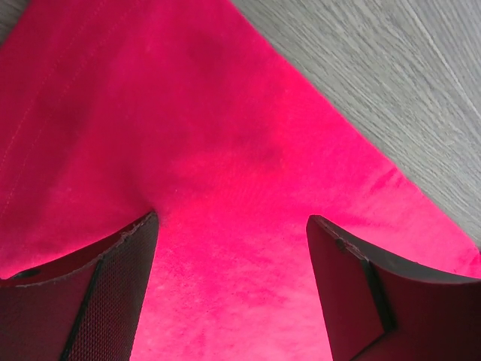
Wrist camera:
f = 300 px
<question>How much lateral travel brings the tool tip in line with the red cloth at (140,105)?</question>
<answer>4 centimetres left.</answer>
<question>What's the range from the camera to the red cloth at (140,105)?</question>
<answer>13 centimetres.</answer>
